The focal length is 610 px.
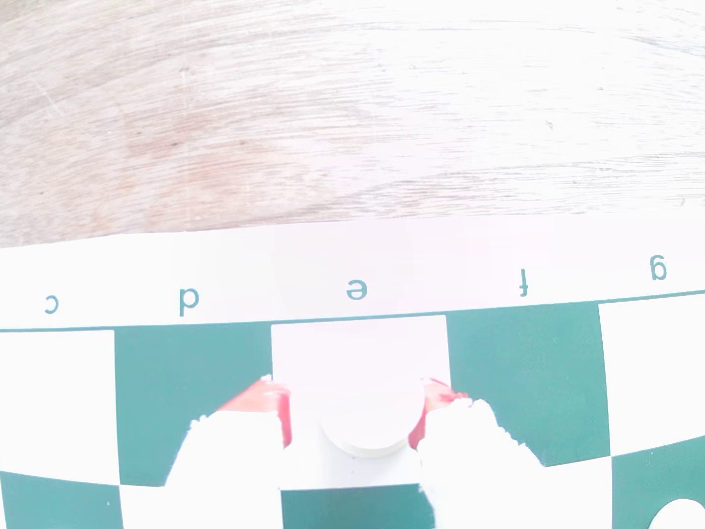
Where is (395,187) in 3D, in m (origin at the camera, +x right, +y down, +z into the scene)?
(0.010, -0.018, 0.139)

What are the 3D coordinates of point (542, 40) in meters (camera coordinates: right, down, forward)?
(0.053, -0.064, 0.152)

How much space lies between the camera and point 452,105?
14.5 cm

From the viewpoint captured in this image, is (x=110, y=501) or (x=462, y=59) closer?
(x=110, y=501)

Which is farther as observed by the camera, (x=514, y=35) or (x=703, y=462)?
(x=514, y=35)

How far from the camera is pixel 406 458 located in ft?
0.397

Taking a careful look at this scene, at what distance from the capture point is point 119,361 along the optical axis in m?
0.127

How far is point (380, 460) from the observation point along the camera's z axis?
121mm

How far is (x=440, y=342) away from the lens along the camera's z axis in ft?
0.421

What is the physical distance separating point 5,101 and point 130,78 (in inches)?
1.80

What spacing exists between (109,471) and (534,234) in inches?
4.43

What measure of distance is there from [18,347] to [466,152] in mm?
121

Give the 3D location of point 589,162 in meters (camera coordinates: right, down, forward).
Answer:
(0.060, -0.026, 0.141)

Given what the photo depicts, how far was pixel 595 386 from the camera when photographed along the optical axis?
12.5cm

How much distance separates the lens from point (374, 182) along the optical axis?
0.140 meters

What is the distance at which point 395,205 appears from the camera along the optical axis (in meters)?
0.138

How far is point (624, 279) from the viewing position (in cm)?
13.2

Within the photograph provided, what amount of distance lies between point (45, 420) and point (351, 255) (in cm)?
8.4

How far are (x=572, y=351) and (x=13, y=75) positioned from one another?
17.8 centimetres

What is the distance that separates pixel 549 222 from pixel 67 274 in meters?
0.117

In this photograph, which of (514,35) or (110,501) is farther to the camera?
(514,35)
